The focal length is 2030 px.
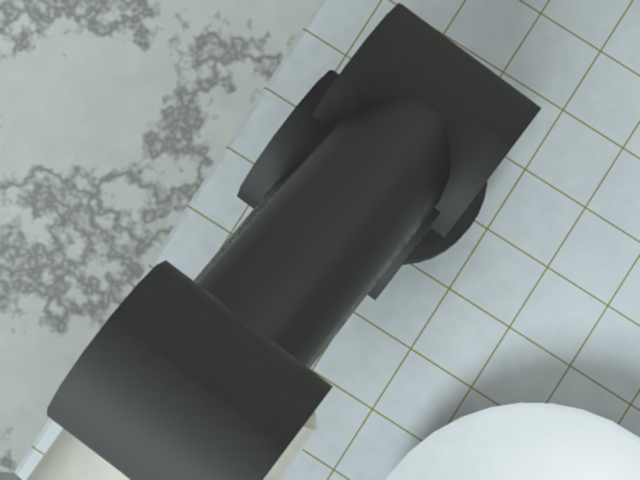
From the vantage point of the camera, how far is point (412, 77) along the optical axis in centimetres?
63.7

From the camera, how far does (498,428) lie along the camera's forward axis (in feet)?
2.719

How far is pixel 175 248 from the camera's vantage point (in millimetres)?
851

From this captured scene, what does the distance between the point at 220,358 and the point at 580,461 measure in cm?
33.6

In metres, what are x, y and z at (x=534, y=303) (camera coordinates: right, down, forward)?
(0.090, 0.027, 0.849)

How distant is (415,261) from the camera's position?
2.738 feet

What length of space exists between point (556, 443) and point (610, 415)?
30 millimetres

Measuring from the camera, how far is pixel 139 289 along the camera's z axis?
53.3cm

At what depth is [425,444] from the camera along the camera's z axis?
2.707 feet

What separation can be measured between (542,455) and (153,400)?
0.341 meters

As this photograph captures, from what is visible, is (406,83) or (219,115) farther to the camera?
(219,115)

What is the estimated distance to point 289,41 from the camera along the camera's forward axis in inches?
59.79

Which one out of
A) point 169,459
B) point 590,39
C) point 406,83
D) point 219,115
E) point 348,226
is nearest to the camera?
point 169,459

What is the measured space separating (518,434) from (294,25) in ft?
2.417

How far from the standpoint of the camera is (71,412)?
53.5 centimetres

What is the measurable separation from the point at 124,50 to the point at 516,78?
27.70 inches

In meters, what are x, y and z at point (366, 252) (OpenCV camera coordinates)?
(0.014, 0.004, 0.591)

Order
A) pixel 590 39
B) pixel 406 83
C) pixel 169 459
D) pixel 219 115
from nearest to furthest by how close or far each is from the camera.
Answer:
pixel 169 459 < pixel 406 83 < pixel 590 39 < pixel 219 115

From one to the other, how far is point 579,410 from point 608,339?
39 millimetres

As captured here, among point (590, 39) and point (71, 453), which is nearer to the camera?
point (71, 453)

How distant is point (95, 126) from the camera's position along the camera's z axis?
4.965 feet

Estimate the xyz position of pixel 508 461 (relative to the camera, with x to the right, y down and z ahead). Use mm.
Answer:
(78, 91, 835)
